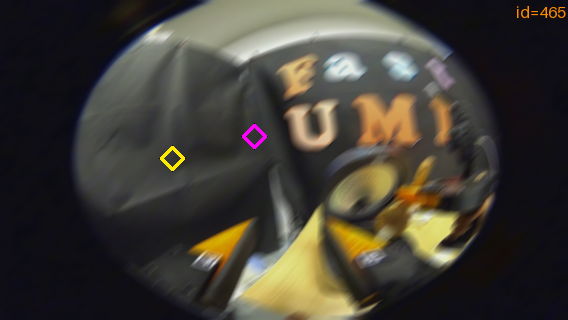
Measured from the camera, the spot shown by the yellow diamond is 0.446m away.
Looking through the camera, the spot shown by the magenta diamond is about 0.988m away.
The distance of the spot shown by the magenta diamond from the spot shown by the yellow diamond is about 0.623m.
